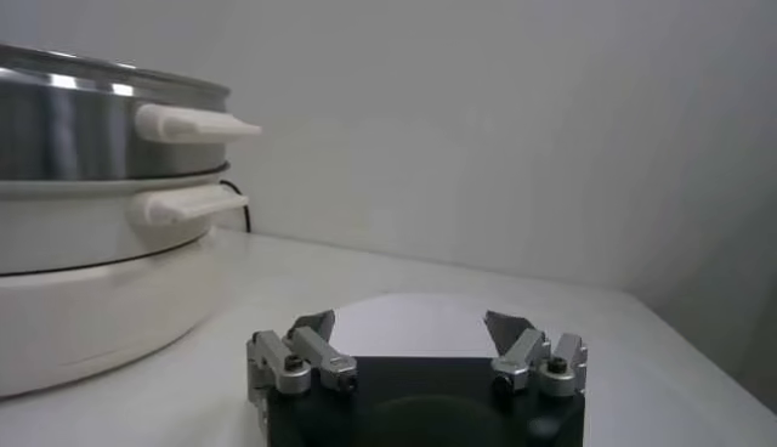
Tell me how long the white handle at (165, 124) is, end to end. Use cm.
9.0 cm.
